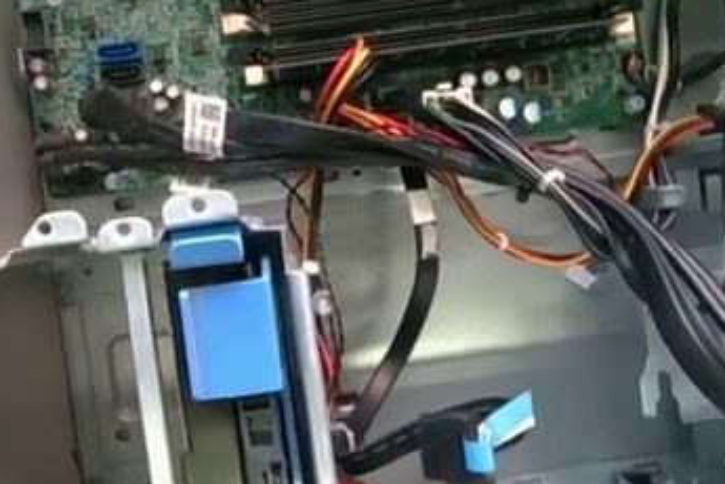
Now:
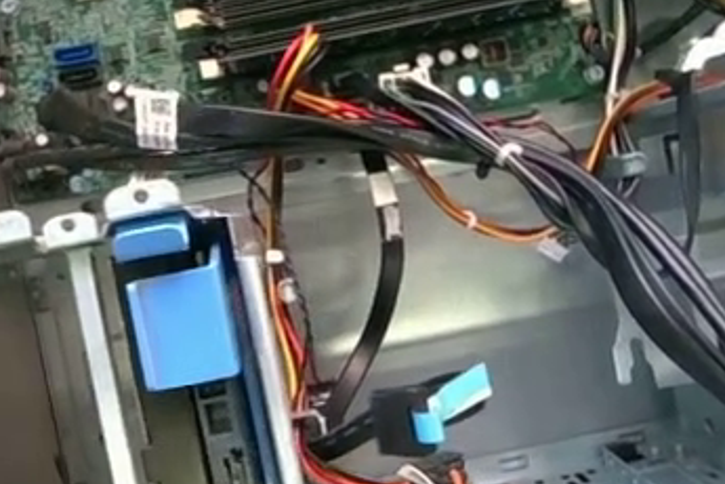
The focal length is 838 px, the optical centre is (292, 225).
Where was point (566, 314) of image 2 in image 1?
[591, 341]
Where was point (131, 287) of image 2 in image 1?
[183, 295]
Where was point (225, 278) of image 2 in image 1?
[276, 291]
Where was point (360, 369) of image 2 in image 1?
[384, 384]
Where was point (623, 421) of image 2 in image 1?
[639, 451]
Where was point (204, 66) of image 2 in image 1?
[249, 72]
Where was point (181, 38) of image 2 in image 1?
[226, 43]
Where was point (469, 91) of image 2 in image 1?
[510, 113]
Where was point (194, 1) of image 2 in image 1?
[242, 6]
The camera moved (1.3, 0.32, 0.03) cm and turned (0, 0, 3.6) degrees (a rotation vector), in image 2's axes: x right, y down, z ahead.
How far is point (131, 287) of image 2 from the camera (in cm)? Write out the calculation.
Match in image 1: (183, 295)
Lens distortion: small
Corrected for the turn = (183, 295) rotated by (0, 0, -3.6) degrees = (188, 302)
Disparity in x = 188 - 131 = 57 px
Pixels from centre = 188 - 292 = -104 px
Depth = (focal length * move right - pixels from centre * move ahead) / disparity = (838 * 1.3 - (-104) * 0.03) / 57 = (1089.4 - (-3.12)) / 57 = 1092.52 / 57 = 19.2 cm
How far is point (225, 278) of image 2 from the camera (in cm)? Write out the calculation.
Match in image 1: (276, 291)
Lens distortion: small
Corrected for the turn = (276, 291) rotated by (0, 0, -3.6) degrees = (280, 292)
Disparity in x = 280 - 225 = 55 px
Pixels from centre = 280 - 292 = -12 px
Depth = (focal length * move right - pixels from centre * move ahead) / disparity = (838 * 1.3 - (-12) * 0.03) / 55 = (1089.4 - (-0.36)) / 55 = 1089.76 / 55 = 19.8 cm
